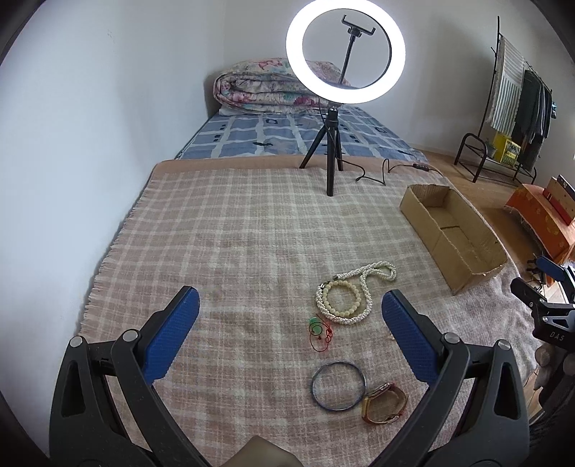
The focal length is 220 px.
<question>Where along the depth axis is pixel (414, 134), counting from the camera?
A: 5.555 metres
B: 1.695 metres
C: 3.068 metres</question>
<answer>B: 1.695 metres</answer>
<question>Where along the depth axis is pixel (281, 106), counting from the camera?
A: 7.535 metres
B: 2.072 metres
C: 1.086 metres
D: 3.951 metres</question>
<answer>C: 1.086 metres</answer>
<question>Where along the depth axis is pixel (454, 310), counting from the camera?
A: 0.165 metres
B: 0.282 metres</question>
<answer>B: 0.282 metres</answer>
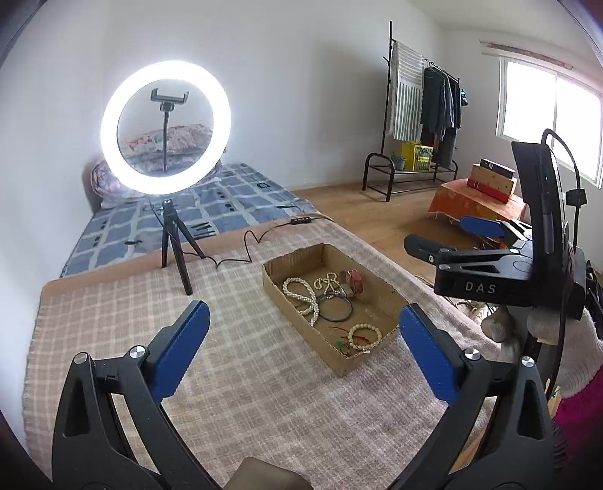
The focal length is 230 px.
<question>Where along the depth axis is pixel (380, 48), counting from the camera?
A: 2.463 metres
B: 1.698 metres</question>
<answer>B: 1.698 metres</answer>
<question>Where along the depth axis is pixel (315, 434), counting from the camera?
A: 0.228 metres
B: 0.343 metres
C: 0.152 metres
D: 0.515 metres</question>
<answer>A: 0.228 metres</answer>
<question>Where along the depth axis is pixel (215, 281), counting from the camera?
A: 0.488 metres
B: 0.775 metres</question>
<answer>A: 0.488 metres</answer>
